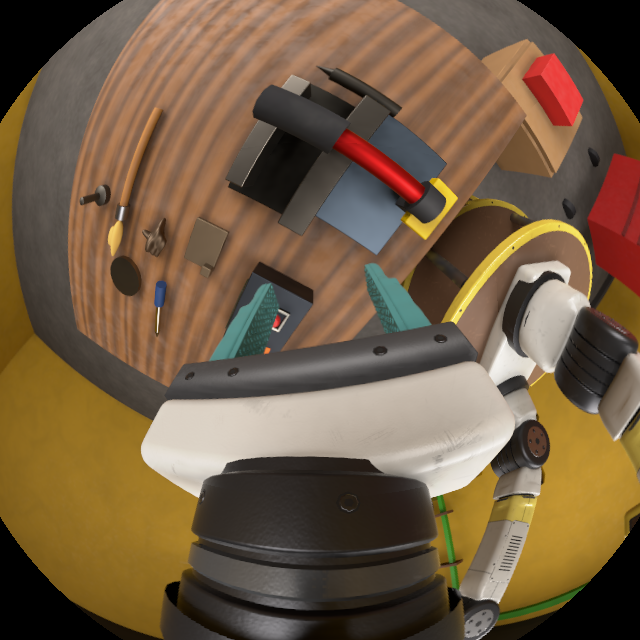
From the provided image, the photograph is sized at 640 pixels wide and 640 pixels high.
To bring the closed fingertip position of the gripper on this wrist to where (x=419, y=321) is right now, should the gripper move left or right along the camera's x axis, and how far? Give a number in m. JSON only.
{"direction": "right", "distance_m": 0.044}

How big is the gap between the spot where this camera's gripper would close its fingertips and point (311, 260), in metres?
0.237

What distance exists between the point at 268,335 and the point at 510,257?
38.6cm

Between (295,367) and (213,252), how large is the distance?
1.279 feet

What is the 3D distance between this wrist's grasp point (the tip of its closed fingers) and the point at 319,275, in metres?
0.246

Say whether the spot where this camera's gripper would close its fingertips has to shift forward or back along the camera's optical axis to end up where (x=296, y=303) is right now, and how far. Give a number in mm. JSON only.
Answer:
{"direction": "forward", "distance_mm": 210}

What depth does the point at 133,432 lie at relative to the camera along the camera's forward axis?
208.9 centimetres

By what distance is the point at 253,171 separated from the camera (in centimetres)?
26.2

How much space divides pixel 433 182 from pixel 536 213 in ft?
5.478

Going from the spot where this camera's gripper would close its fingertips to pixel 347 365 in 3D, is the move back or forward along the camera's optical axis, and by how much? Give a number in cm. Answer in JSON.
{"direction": "back", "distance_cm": 11.7}

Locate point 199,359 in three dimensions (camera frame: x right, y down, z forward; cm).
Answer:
(-32.9, 10.8, 55.2)

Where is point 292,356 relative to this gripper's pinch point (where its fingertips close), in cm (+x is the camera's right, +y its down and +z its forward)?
(-0.9, 4.0, -10.8)

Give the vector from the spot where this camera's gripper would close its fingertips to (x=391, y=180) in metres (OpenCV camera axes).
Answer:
(0.073, -0.115, 0.010)

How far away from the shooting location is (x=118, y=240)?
0.321 metres

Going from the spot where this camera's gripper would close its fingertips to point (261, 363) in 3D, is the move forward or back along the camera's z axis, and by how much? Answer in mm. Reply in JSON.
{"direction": "back", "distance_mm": 108}

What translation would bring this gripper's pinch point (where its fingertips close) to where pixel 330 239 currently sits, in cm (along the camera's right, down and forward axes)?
(1.9, -11.5, 19.9)

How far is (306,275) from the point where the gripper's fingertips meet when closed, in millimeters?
247

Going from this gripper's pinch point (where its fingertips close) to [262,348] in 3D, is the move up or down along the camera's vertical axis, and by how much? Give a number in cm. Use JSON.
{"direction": "down", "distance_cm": 4.5}

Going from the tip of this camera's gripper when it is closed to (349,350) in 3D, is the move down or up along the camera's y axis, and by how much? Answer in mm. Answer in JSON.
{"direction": "down", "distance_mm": 37}

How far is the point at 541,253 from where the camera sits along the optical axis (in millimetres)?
258
